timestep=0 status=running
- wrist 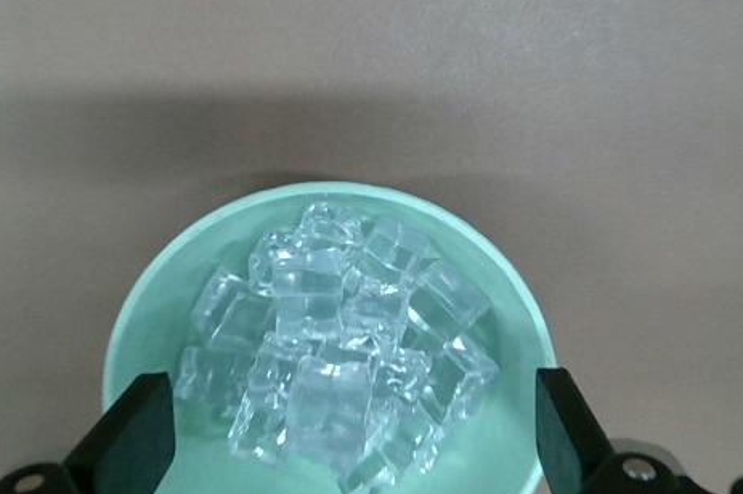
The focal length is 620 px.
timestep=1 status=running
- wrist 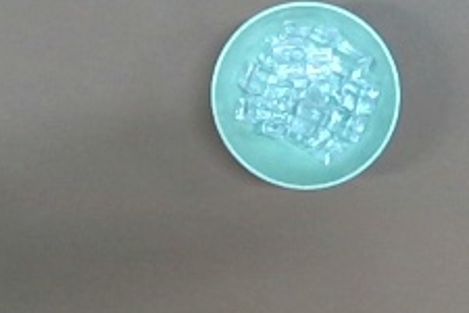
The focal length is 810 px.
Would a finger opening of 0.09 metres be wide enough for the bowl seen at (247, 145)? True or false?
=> false
